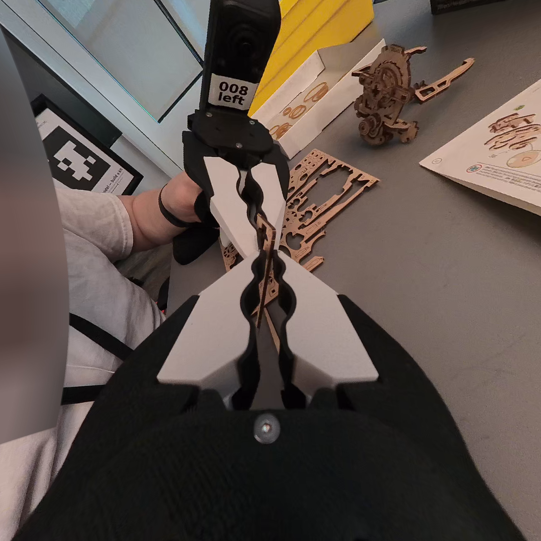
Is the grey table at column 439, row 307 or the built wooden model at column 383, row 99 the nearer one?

The grey table sits closer.

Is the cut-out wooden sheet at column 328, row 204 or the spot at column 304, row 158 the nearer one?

The cut-out wooden sheet at column 328, row 204 sits closer.

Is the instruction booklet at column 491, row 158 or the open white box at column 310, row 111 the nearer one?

The instruction booklet sits closer.

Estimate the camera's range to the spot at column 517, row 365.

The camera is 10.5 cm from the spot at column 517, row 365.

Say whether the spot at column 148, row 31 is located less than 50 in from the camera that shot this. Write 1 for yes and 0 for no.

0

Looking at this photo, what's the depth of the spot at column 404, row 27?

Close to 32.5 cm.

